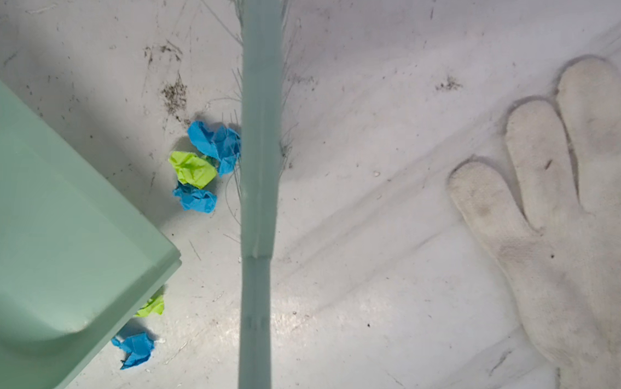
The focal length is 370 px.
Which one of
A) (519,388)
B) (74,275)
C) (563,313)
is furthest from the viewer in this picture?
(519,388)

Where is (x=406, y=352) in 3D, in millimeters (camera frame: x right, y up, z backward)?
(61, -98, -252)

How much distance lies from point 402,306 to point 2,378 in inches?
9.54

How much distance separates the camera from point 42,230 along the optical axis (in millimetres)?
196

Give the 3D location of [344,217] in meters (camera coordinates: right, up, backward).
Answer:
(0.019, -0.014, -0.234)

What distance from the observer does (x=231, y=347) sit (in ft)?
0.800

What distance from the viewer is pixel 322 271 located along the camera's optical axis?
239mm

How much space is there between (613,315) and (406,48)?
7.57 inches

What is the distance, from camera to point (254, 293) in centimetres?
9.2

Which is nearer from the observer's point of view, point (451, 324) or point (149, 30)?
point (149, 30)

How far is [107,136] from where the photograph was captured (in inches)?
8.44

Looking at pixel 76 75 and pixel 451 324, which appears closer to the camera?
pixel 76 75

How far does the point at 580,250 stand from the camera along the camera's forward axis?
0.241m

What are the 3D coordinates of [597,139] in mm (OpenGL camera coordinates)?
(152, 27, -232)

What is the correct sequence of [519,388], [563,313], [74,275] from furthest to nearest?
[519,388]
[563,313]
[74,275]

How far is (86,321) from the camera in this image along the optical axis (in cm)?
21.2

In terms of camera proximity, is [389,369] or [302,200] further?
[389,369]

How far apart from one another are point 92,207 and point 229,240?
0.279 feet

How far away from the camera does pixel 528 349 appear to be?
0.844 ft

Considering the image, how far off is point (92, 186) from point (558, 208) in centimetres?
26.8

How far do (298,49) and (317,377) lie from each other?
19.8 centimetres

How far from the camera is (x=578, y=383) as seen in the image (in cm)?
25.6

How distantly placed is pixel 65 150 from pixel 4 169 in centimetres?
3.6
